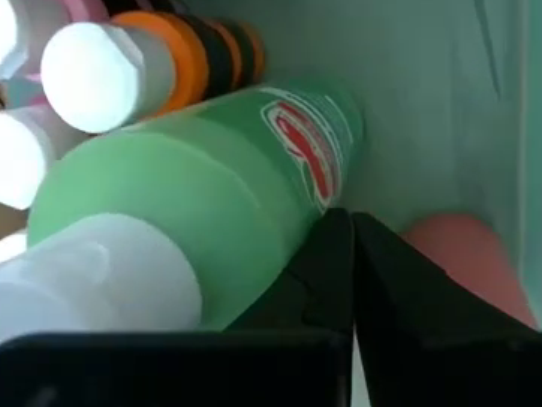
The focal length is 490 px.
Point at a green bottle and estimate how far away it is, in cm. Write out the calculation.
Pixel: (226, 171)
Opposite edges: (110, 133), (308, 227)
Apparent size = √((308 - 110)² + (227 - 133)²) = 219 px
True size ≈ 3.9 cm
Depth = focal length · true size / apparent size = 490 · 3.9 / 219 = 8.7 cm
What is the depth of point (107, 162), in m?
0.08
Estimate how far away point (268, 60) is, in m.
0.21
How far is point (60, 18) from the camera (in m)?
0.13
